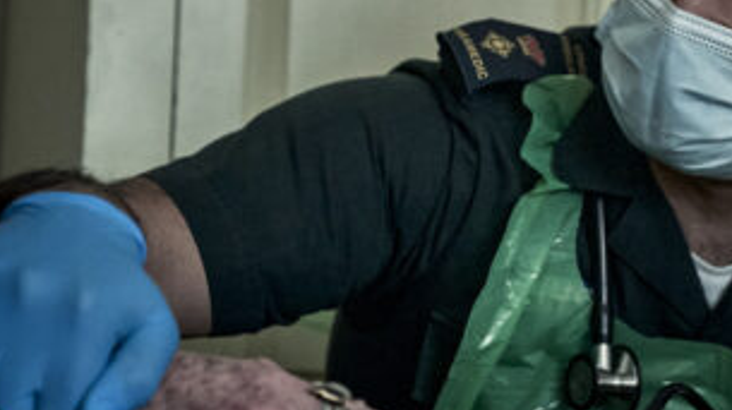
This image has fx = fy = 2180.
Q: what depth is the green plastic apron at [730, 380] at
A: 129.9 centimeters.
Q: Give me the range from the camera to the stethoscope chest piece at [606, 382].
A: 123.1 centimeters.
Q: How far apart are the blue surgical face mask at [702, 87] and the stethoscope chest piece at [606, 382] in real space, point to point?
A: 18.6 centimeters.
